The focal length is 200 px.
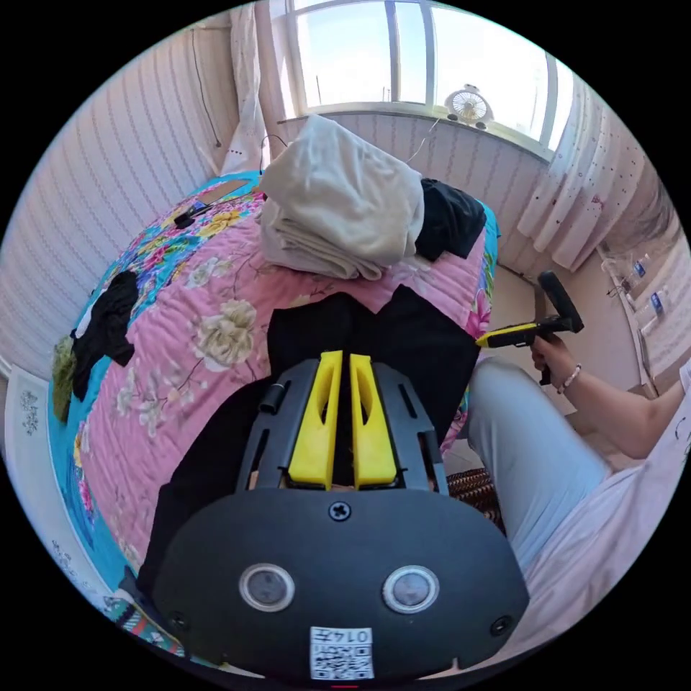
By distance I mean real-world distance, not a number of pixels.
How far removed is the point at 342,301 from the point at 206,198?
1424mm

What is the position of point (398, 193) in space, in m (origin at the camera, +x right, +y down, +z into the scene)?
(0.114, -0.350, 0.358)

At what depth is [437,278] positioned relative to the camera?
0.502m

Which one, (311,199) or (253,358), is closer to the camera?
(311,199)

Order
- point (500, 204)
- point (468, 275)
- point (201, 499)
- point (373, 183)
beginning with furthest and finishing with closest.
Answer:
1. point (500, 204)
2. point (468, 275)
3. point (373, 183)
4. point (201, 499)

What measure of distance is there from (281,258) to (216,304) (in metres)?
0.226

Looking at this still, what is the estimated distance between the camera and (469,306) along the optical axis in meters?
0.473

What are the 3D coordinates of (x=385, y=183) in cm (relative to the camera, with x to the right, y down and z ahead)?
(8.8, -38.5, 36.2)

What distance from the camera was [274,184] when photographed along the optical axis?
0.920 feet

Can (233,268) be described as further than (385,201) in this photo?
Yes

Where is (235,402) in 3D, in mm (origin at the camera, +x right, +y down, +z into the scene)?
(-231, 101, 375)

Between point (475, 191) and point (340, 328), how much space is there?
1.675 metres

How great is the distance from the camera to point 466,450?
851 mm

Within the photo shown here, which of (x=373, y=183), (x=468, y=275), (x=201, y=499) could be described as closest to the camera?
(x=201, y=499)

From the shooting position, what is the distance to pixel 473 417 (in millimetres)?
396

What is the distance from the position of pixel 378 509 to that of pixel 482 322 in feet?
1.980

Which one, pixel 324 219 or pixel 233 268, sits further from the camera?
pixel 233 268

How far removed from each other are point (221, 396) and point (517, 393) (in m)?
0.633

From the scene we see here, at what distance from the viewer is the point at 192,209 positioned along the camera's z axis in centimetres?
83.9

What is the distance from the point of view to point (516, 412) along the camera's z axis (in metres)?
0.304

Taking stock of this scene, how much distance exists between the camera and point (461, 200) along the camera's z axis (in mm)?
505

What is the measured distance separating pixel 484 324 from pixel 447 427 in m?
0.336

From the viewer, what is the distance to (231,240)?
2.069 feet
